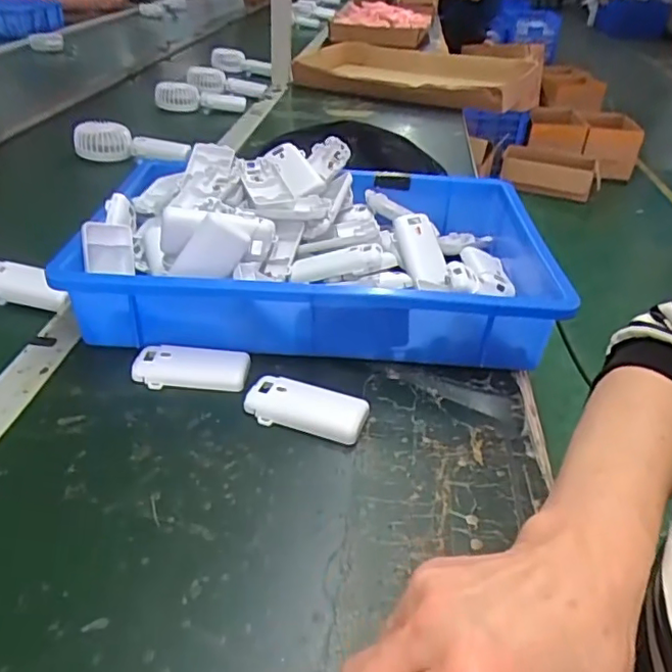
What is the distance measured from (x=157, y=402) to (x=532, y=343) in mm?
312

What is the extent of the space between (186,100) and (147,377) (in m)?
1.08

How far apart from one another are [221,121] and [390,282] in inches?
43.77

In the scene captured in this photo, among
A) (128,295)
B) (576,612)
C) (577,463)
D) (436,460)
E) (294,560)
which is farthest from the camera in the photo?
(128,295)

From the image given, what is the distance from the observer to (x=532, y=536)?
0.25m

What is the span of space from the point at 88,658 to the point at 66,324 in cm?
32.1

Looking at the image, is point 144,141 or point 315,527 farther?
point 144,141

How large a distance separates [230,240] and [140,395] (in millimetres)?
149

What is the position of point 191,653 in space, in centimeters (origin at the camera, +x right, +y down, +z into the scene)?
(-7.5, 16.5, 31.0)

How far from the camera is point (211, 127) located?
1579 millimetres

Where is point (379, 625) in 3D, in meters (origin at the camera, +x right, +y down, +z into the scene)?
(0.024, 0.159, 0.327)

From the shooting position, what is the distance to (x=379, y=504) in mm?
399

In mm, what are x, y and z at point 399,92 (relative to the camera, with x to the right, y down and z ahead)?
(159, -608, 1485)

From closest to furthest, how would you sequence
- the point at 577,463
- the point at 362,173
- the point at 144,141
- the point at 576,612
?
1. the point at 576,612
2. the point at 577,463
3. the point at 362,173
4. the point at 144,141

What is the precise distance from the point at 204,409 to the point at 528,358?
0.906ft

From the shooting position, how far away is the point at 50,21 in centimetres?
211.1

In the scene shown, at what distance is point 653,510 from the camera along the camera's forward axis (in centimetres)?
25.1

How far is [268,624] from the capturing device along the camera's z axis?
325 mm

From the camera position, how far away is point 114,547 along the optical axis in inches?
14.27

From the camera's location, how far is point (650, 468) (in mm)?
271

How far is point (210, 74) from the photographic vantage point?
60.32 inches

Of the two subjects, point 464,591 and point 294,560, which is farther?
point 294,560
